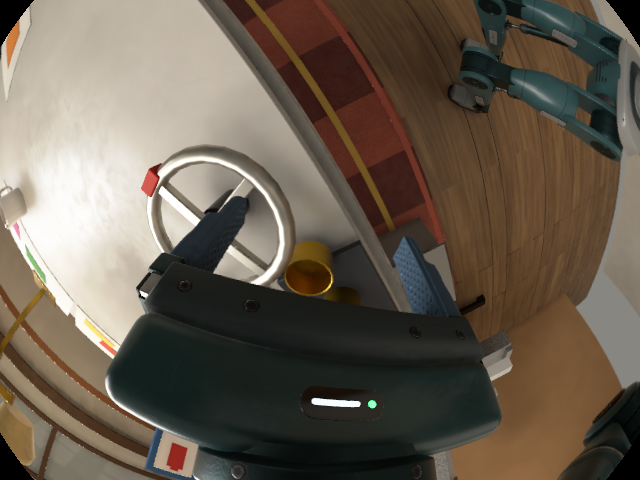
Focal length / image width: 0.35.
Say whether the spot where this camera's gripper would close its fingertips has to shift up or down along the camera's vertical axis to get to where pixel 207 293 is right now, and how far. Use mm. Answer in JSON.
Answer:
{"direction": "down", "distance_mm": 22}

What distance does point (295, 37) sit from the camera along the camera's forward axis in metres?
0.631

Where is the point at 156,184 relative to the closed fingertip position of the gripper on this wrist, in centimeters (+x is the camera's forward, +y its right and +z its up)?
(0.3, -14.5, 4.1)

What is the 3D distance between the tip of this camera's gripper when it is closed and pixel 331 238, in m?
0.111

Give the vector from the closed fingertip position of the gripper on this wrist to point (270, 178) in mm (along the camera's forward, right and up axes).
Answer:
(8, -40, 38)

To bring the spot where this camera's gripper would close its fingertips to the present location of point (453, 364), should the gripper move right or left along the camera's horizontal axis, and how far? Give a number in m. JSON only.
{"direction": "right", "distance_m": 0.038}

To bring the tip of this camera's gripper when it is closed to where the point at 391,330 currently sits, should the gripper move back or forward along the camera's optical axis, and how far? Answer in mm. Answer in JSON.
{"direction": "back", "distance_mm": 91}

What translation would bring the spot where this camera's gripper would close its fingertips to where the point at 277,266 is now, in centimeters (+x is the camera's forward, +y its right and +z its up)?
(4.6, -4.1, -3.1)

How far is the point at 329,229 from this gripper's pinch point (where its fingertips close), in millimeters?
104

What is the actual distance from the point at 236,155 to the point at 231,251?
0.288 feet

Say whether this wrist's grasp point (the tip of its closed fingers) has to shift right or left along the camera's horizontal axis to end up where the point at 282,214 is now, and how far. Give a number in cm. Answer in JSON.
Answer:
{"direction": "left", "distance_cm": 3.2}

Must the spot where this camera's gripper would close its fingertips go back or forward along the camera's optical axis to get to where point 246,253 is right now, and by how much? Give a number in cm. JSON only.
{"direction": "forward", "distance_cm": 4.6}

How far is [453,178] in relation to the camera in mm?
937

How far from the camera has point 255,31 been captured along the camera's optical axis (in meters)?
0.608

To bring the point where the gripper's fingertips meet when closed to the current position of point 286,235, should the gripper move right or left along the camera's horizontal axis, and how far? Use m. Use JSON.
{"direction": "left", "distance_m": 0.030}

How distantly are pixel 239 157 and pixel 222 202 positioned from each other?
0.215ft

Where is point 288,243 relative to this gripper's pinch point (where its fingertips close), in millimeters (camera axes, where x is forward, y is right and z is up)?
(32, -29, -10)

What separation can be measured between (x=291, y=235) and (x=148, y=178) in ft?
0.457

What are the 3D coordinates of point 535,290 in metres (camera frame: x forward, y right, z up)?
(1.366, 1.997, -0.468)

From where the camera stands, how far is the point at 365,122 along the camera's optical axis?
821 millimetres
